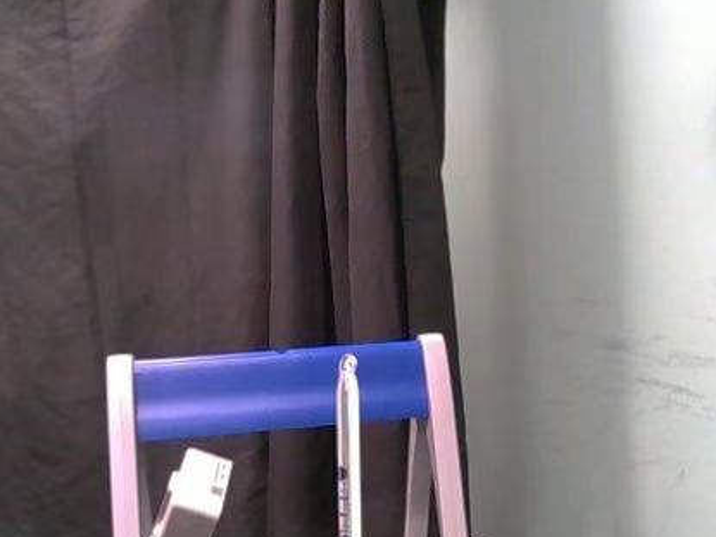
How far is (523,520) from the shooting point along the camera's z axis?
125.2 centimetres

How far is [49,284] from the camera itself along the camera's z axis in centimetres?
122.0

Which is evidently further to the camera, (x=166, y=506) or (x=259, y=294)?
(x=259, y=294)

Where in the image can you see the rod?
(347, 496)

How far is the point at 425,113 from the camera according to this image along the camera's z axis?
99.0cm

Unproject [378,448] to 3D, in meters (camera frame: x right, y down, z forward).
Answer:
(0.031, 0.269, 1.000)

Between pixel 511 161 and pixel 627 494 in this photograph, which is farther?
pixel 511 161

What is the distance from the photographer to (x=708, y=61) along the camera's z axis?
33.15 inches

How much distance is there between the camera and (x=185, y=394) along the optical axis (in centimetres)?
56.3

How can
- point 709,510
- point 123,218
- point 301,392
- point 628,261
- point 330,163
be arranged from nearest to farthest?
point 301,392 < point 709,510 < point 628,261 < point 330,163 < point 123,218

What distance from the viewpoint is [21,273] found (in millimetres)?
1221

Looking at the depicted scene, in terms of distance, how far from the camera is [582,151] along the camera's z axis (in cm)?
106.3

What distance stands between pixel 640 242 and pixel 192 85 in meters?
0.79

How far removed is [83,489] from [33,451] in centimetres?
11.9

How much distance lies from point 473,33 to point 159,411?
3.451 ft

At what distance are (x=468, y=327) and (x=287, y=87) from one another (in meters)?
0.61

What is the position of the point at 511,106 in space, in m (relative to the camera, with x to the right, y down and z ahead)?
(0.266, -0.280, 1.239)

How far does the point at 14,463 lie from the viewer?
1.21 metres
